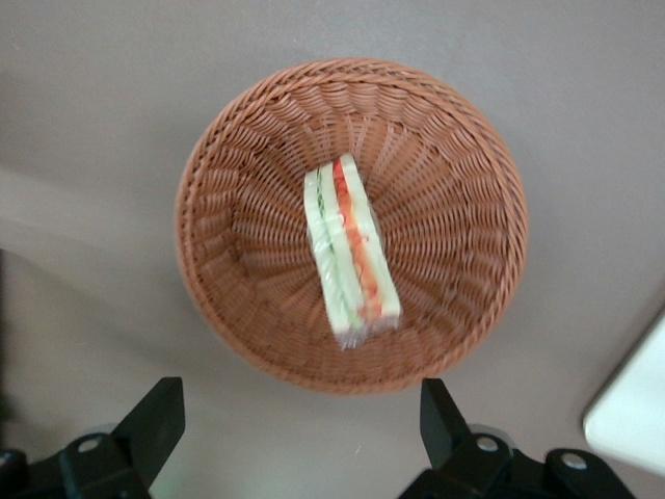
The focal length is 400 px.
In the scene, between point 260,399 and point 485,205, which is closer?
point 485,205

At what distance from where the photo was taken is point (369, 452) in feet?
1.595

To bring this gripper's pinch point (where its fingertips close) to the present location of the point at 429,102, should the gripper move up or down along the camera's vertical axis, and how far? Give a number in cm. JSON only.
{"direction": "up", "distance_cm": 16.5}

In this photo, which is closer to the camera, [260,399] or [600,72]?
[600,72]

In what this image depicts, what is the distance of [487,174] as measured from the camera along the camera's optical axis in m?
0.317

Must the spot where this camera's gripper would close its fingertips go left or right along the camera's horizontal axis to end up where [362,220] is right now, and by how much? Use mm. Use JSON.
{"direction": "right", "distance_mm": 32}

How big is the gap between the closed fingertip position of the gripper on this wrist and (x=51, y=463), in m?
0.086

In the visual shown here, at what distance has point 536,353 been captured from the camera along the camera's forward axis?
1.373 ft

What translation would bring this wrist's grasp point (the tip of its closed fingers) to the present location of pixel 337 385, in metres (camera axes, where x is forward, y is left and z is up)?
(0.221, -0.014, -0.072)

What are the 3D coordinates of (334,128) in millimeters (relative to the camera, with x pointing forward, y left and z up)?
(345, 1, 108)

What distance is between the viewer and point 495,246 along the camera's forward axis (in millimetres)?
341

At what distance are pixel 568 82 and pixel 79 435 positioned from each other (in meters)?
0.670

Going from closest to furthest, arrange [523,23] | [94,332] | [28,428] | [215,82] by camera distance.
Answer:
1. [523,23]
2. [215,82]
3. [94,332]
4. [28,428]

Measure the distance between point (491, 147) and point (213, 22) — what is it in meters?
0.250

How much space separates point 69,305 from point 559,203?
519 mm

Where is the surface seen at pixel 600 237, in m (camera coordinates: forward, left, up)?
(0.370, -0.245, 0.016)

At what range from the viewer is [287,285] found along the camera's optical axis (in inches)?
15.38

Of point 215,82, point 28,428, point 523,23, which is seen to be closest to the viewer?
point 523,23

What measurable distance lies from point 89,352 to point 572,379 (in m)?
0.542

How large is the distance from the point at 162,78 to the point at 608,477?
0.399m

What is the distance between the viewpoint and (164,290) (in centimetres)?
43.2

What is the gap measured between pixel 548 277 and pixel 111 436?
386mm

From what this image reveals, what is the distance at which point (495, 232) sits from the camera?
0.338 m

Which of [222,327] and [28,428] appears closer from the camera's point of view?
[222,327]

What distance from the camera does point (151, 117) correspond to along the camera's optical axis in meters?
0.368

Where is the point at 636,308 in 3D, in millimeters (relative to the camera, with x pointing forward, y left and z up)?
(391, -294, -52)

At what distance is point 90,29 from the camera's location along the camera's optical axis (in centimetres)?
34.6
